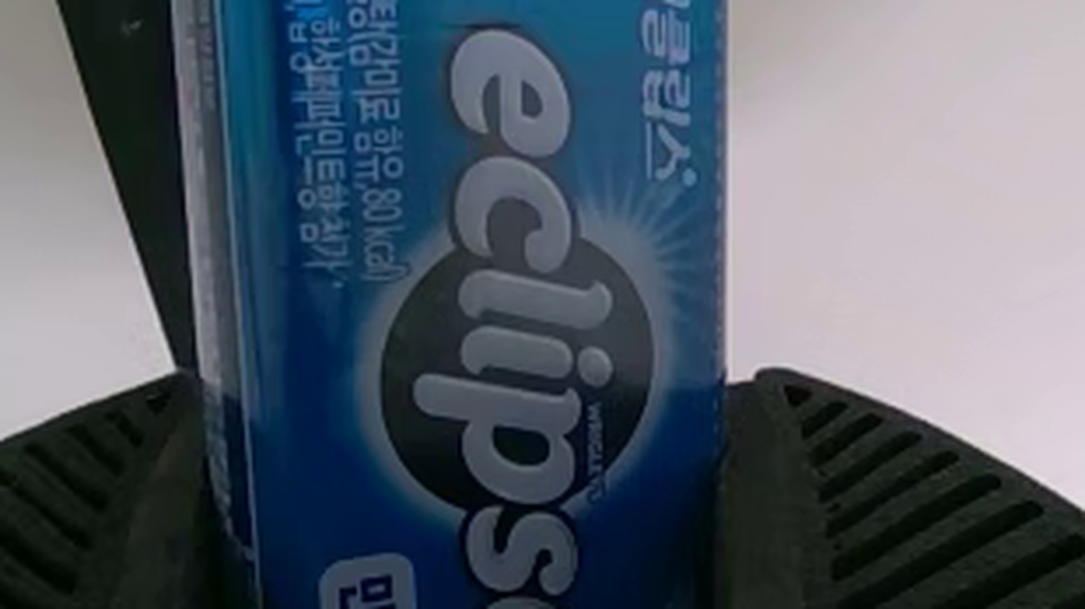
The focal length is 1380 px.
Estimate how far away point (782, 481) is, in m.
0.100
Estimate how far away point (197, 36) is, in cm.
9.1
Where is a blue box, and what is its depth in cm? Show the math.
Location: (449, 68)
Opposite edges: (208, 391), (719, 391)
Apparent size = 719 - 208 = 511 px
Real size ≈ 3.7 cm
Distance = focal length * real size / apparent size = 1380 * 3.7 / 511 = 10.0 cm
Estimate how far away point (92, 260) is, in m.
0.198
